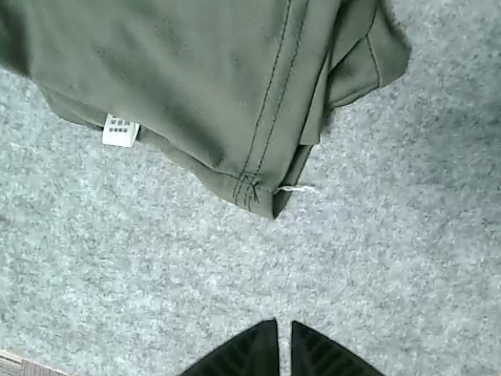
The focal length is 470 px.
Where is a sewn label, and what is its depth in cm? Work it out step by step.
Pixel: (120, 128)
Opposite edges: (103, 128), (136, 138)
Size in pixels = sqrt((136 - 103)^2 + (138 - 128)^2) = 34 px
True size ≈ 1.5 cm
Depth = focal length * true size / size in pixels = 470 * 1.5 / 34 = 20.7 cm
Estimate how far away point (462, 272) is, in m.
0.23
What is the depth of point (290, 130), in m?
0.20
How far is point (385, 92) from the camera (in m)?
0.21
